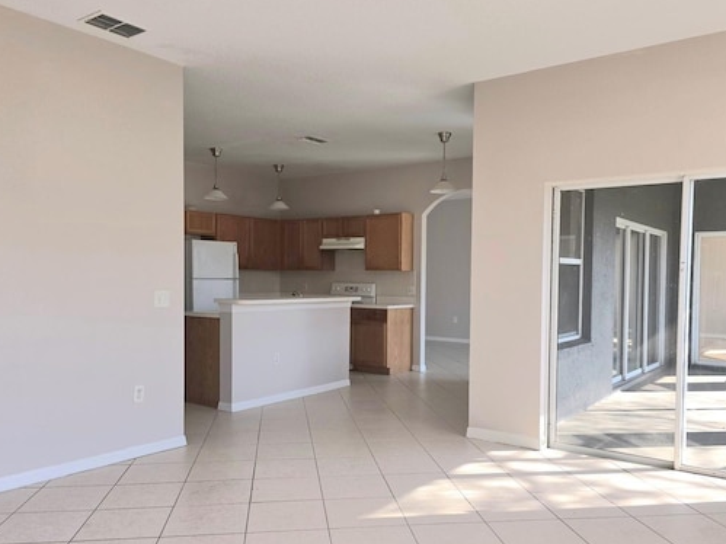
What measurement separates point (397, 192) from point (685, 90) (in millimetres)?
4559

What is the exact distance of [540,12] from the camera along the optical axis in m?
3.32

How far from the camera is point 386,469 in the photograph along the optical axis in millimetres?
3728

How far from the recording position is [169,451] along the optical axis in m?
4.06

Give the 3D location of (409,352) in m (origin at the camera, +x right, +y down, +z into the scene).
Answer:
(0.64, 1.11, 7.74)

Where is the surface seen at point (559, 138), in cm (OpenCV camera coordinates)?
(141, -96, 415)

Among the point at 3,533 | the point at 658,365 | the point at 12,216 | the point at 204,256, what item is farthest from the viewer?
the point at 204,256

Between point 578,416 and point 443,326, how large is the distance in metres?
6.63

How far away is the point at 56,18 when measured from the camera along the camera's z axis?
3403 mm

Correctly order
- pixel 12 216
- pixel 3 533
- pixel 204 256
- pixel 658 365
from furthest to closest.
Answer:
1. pixel 204 256
2. pixel 658 365
3. pixel 12 216
4. pixel 3 533

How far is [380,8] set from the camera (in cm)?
325

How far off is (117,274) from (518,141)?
3.05m

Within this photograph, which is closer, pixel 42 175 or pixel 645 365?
pixel 42 175

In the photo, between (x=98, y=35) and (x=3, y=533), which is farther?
(x=98, y=35)

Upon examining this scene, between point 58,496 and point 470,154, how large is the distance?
18.7ft

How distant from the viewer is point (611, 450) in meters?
4.09

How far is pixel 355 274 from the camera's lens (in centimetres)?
848

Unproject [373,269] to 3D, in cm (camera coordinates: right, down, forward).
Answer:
(14, -2, 803)

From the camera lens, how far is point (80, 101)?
143 inches

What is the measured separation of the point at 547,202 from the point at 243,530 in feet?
9.89

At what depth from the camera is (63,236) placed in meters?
3.53

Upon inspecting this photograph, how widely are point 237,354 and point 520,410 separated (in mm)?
2599
